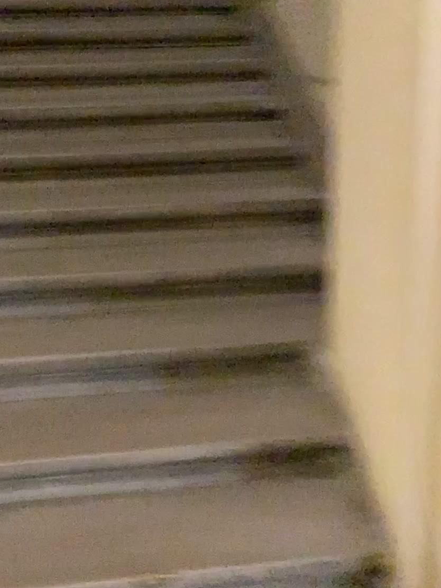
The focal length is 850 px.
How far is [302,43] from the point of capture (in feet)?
9.82

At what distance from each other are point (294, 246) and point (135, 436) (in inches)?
34.6

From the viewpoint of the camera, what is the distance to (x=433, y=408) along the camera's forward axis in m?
1.78

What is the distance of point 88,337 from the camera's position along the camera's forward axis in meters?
2.48

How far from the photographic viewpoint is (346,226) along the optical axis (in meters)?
2.01

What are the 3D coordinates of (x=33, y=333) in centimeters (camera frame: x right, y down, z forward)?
(-55, 12, 247)

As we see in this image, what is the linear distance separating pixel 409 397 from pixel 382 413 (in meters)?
0.12

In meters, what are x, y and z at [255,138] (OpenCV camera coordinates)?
(0.13, -0.59, 3.20)

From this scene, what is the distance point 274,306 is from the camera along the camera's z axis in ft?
8.33

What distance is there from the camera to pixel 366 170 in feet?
6.02

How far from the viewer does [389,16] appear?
5.37ft

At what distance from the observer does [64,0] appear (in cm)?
408

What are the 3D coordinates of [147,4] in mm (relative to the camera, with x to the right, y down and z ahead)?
(-354, -1411, 4073)

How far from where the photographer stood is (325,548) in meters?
1.98
